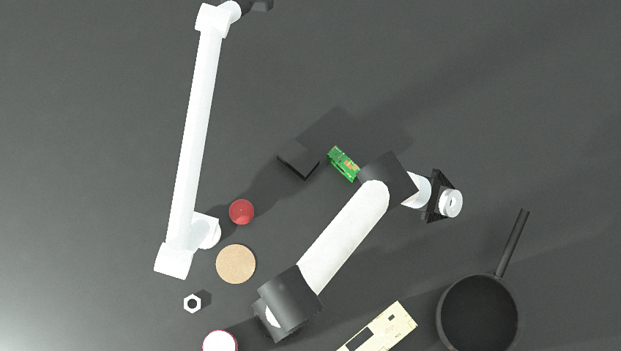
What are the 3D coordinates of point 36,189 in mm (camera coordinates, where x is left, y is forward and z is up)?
(658, 3177, -32)

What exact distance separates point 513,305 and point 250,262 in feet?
2.08

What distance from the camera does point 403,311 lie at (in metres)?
3.09

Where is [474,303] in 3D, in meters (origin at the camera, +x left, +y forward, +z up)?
(-0.390, 3.160, -0.307)

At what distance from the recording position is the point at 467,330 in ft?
10.34

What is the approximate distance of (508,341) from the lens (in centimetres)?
313.7

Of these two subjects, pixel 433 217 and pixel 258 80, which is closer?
pixel 433 217

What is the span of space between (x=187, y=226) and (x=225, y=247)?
1.735 feet

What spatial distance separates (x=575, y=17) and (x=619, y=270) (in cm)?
63.2

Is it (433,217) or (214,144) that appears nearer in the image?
(433,217)

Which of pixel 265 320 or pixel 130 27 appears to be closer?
pixel 265 320

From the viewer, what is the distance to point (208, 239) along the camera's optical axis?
9.913 ft

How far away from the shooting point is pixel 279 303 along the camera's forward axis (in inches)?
103.67

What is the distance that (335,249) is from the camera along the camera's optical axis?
2710 millimetres

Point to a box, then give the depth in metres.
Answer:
(343, 163), 3.136 metres

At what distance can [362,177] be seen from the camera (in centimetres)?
283.7

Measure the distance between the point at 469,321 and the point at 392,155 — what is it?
0.54 metres

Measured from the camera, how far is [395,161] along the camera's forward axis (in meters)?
2.83
